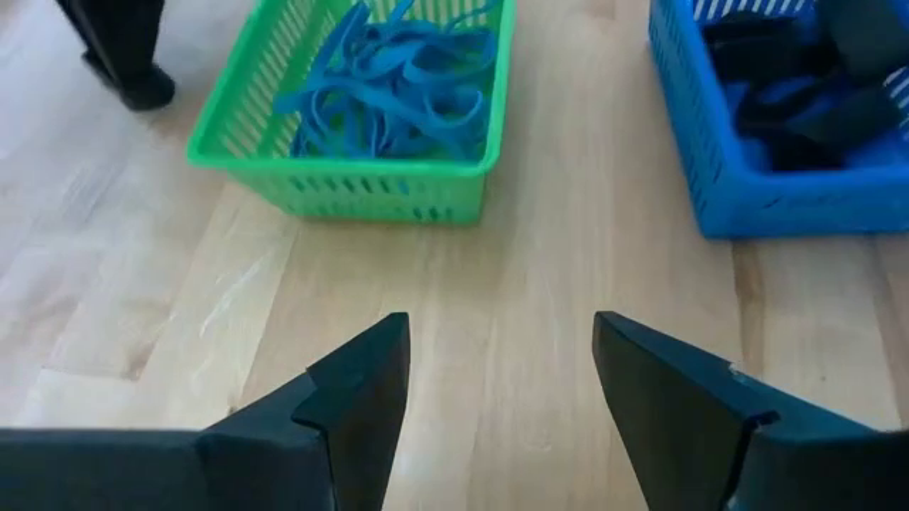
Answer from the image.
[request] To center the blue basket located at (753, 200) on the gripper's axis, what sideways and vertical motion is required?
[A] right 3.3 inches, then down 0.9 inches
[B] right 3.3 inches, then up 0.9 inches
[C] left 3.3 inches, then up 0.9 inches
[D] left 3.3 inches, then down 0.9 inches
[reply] B
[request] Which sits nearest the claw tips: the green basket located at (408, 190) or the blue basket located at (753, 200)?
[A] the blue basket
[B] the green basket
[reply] B
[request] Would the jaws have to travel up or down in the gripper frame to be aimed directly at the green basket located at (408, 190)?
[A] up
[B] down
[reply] A
